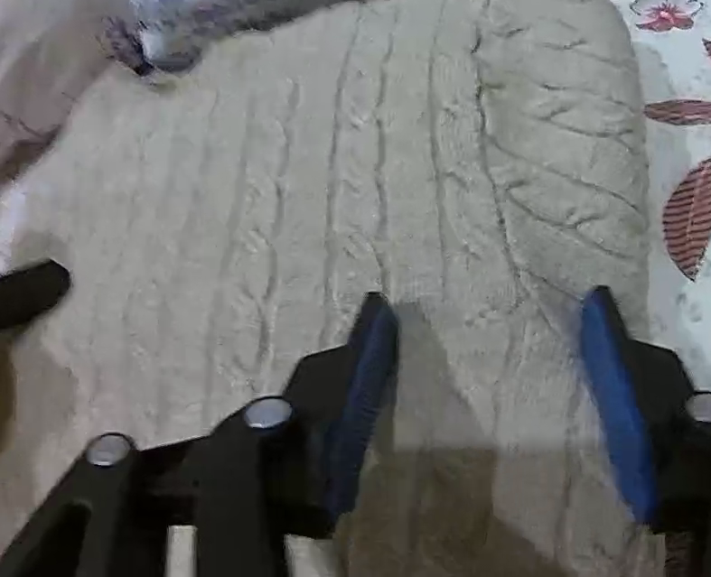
Roughly how far is the point at (x=353, y=447) from the point at (x=439, y=469) in the actual scene?
30 mm
Determine whether the point at (x=116, y=563) or the point at (x=353, y=447) is closer to the camera.
The point at (x=116, y=563)
Tell me: the point at (x=223, y=180) or the point at (x=18, y=36), which is nearer the camera?
The point at (x=223, y=180)
Is it the case that the point at (x=209, y=329) is closer to the camera than the point at (x=439, y=469)? (Y/N)
N
Work out how far the point at (x=85, y=36) is from the camera's viewpoint.
266 mm
